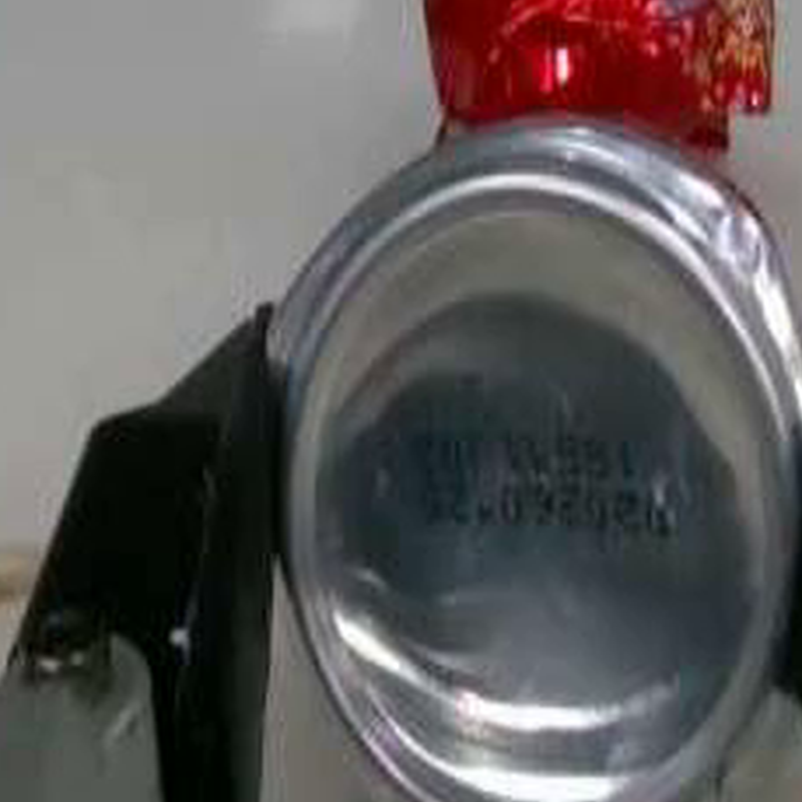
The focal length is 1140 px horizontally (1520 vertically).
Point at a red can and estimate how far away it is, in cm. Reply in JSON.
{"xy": [646, 33], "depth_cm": 15.7}
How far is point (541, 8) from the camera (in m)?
0.159
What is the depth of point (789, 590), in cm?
11.3
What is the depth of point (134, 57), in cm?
26.1
